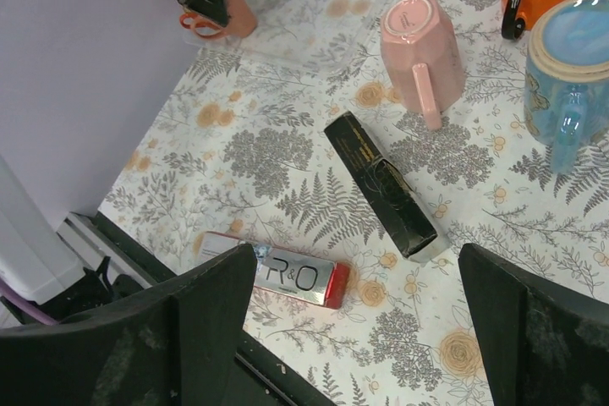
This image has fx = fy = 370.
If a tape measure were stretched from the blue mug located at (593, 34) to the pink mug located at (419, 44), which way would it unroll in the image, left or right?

left

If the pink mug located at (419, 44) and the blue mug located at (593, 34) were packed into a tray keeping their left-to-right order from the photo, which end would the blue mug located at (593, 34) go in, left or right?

right

